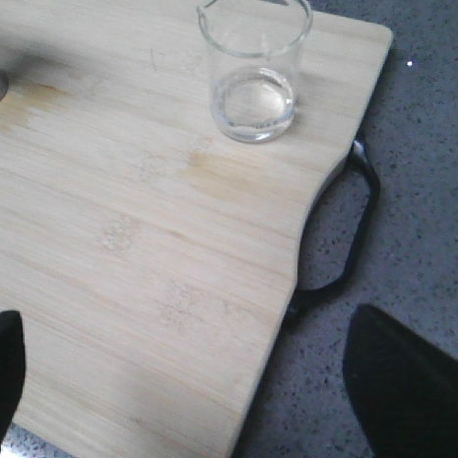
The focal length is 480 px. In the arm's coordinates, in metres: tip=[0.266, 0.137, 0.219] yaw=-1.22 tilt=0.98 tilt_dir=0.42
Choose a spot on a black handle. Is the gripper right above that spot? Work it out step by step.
Black handle: at (304, 299)
Going straight down, the gripper lands at: (216, 418)
Offset right in the image ≈ 0.039 m
Offset up in the image ≈ 0.046 m
Image right, in the arm's axes = (cos(yaw), sin(yaw)) = (cos(-1.22), sin(-1.22)) = (0.344, -0.939)
Image up, in the arm's axes = (-sin(yaw), cos(yaw)) = (0.939, 0.344)
Move = offset right × image right + offset up × image up = 0.039 × (0.344, -0.939) + 0.046 × (0.939, 0.344) = (0.057, -0.021) m
Goal = tip + move = (0.266, 0.137) + (0.057, -0.021) = (0.323, 0.116) m
Length of the move = √(0.057² + (-0.021)²) = 0.061 m
Lined up (within 0.02 m)? 0.061 ≥ 0.02, so no
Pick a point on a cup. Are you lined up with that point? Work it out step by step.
Cup: at (245, 59)
Going straight down, the gripper lands at: (216, 418)
Offset right in the image ≈ 0.023 m
Offset up in the image ≈ 0.130 m
Image right, in the arm's axes = (cos(yaw), sin(yaw)) = (cos(-1.22), sin(-1.22)) = (0.344, -0.939)
Image up, in the arm's axes = (-sin(yaw), cos(yaw)) = (0.939, 0.344)
Move = offset right × image right + offset up × image up = 0.023 × (0.344, -0.939) + 0.130 × (0.939, 0.344) = (0.130, 0.023) m
Goal = tip + move = (0.266, 0.137) + (0.130, 0.023) = (0.396, 0.160) m
Length of the move = √(0.130² + 0.023²) = 0.132 m
Lined up (within 0.02 m)? 0.132 ≥ 0.02, so no
